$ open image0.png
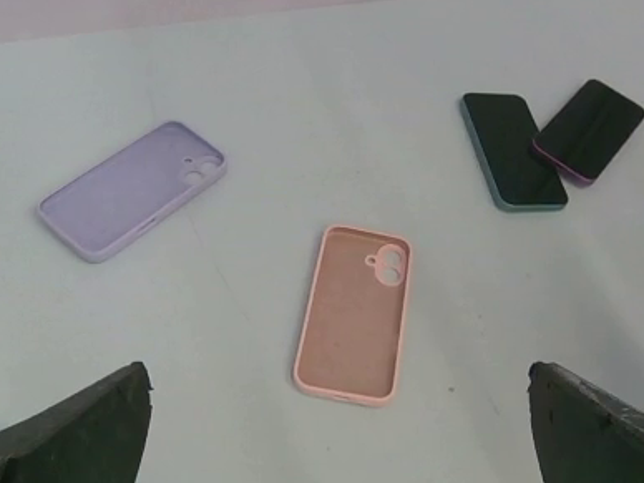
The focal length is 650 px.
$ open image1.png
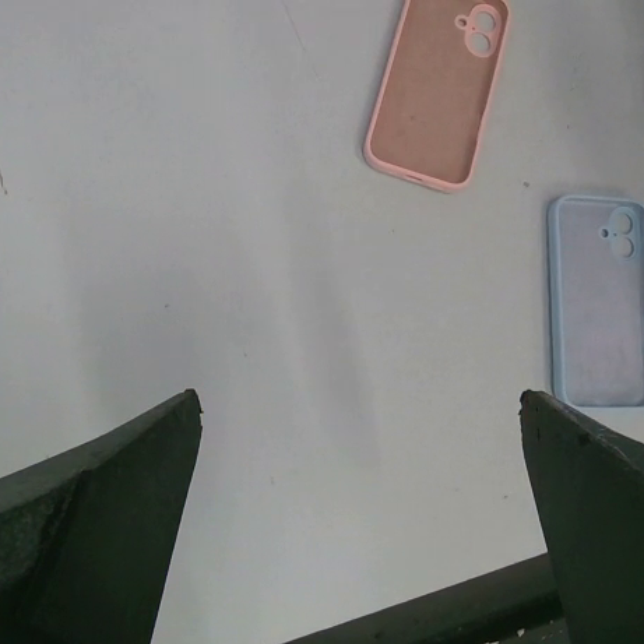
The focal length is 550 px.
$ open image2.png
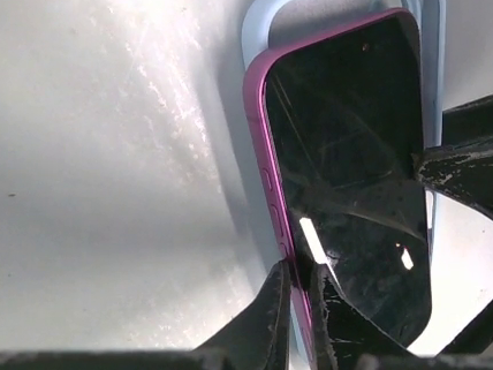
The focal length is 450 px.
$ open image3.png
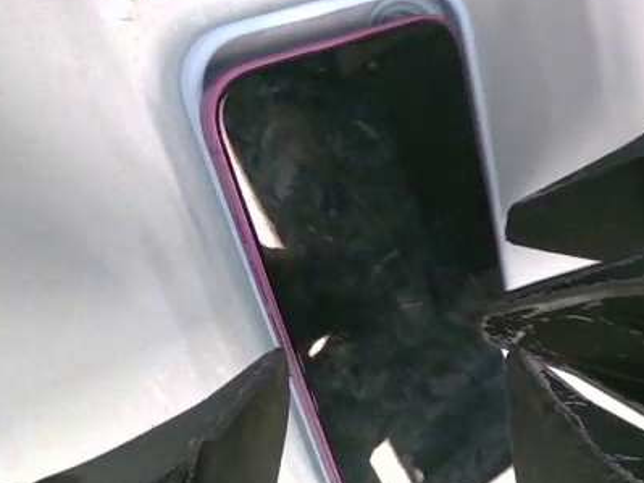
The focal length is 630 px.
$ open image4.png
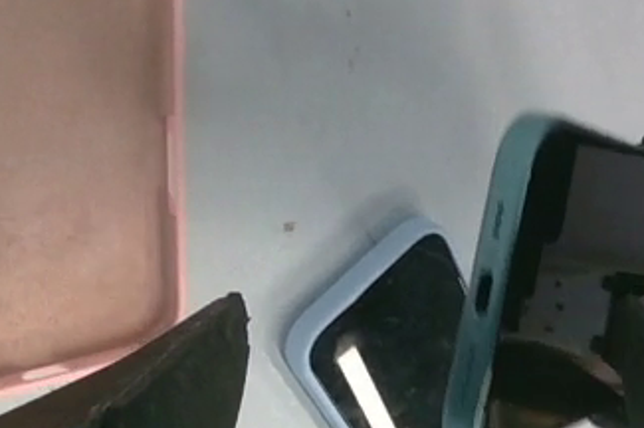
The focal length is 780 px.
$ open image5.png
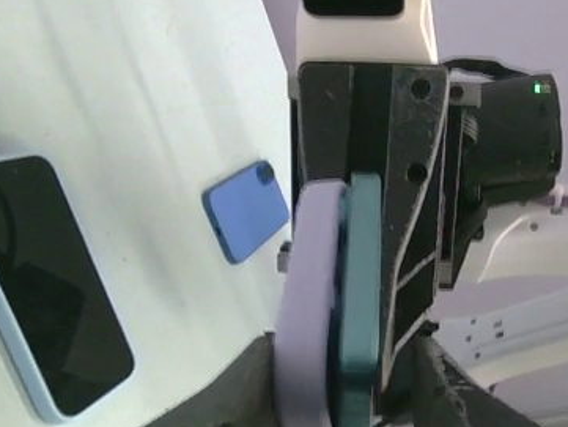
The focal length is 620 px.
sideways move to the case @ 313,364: 0.6 centimetres left
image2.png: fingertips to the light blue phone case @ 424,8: 10.6 centimetres
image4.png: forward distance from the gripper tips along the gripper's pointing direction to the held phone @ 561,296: 0.6 centimetres
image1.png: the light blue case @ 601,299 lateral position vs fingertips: 17.1 centimetres right
